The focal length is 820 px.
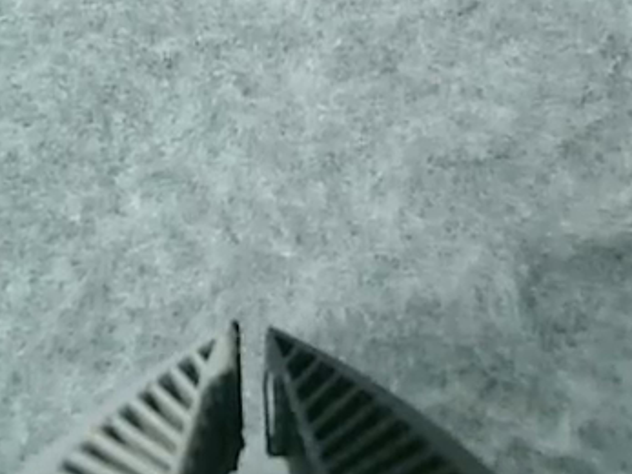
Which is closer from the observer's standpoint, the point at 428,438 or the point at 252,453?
the point at 428,438

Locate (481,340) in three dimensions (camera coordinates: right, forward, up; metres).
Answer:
(0.035, 0.176, -0.022)

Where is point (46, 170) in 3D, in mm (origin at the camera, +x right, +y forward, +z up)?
(-67, 205, 17)

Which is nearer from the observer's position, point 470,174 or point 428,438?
point 428,438

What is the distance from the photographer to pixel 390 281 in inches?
7.20

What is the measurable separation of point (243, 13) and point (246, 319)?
84mm

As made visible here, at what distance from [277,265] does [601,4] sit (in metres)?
0.106

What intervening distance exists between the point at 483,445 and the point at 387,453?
0.075m

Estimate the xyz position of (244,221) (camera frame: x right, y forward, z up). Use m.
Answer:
(-0.017, 0.193, 0.004)

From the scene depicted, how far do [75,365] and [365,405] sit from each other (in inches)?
3.80

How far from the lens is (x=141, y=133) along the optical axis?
0.206m

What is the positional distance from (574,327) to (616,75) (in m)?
0.066

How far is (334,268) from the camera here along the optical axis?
7.31 inches

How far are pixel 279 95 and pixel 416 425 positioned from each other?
12.0cm

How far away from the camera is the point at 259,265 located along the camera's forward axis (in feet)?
0.617

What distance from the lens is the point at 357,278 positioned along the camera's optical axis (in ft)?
0.604

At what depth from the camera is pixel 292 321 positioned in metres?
0.182

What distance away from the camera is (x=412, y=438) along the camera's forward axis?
0.101 meters

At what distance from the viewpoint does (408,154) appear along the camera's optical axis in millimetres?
195

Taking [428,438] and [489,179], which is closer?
[428,438]

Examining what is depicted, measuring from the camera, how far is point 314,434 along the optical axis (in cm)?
10.6
